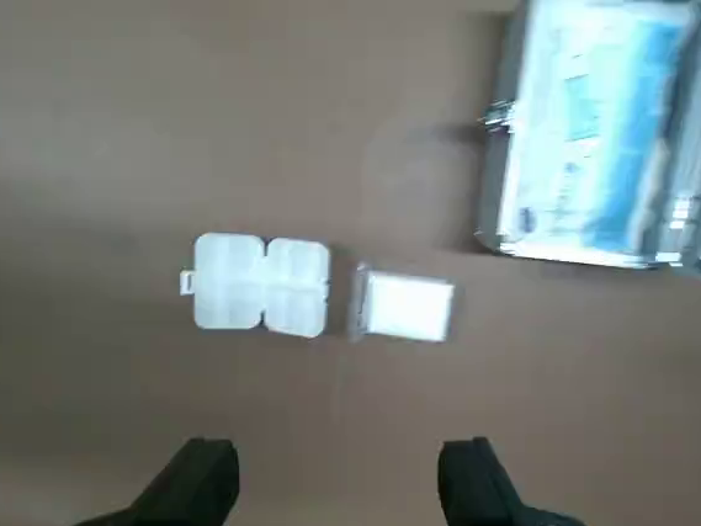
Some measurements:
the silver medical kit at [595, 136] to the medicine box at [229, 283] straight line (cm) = 42
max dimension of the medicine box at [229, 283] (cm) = 17
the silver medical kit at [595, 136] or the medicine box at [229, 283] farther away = medicine box
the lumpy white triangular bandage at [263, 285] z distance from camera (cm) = 56
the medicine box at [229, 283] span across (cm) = 11
